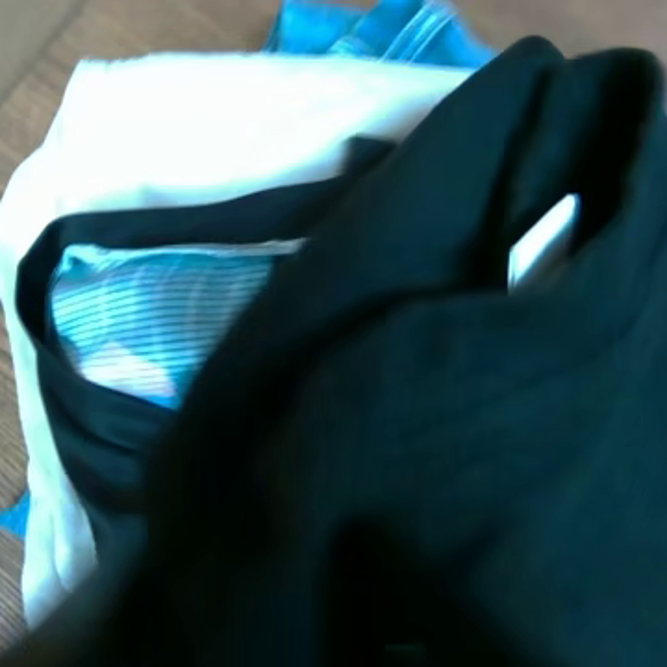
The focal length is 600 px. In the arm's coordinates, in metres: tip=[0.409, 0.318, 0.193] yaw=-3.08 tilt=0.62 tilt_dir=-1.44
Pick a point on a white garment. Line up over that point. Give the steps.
White garment: at (186, 128)
Spot straight below the gripper: (284, 472)
Error right in the picture ≈ -0.033 m
Error up in the picture ≈ 0.121 m
Picture right, in the arm's axes = (cos(yaw), sin(yaw)) = (cos(-3.08), sin(-3.08)) = (-0.998, -0.062)
Picture up, in the arm's axes = (-sin(yaw), cos(yaw)) = (0.062, -0.998)
Move = error right * picture right + error up * picture up = -0.033 * (-0.998, -0.062) + 0.121 * (0.062, -0.998) = (0.040, -0.119) m
Goal = tip + move = (0.409, 0.318) + (0.040, -0.119) = (0.449, 0.199) m
Length of the move = sqrt(0.040^2 + (-0.119)^2) = 0.126 m
Lined up already (within 0.02 m)? 0.126 >= 0.02, so no
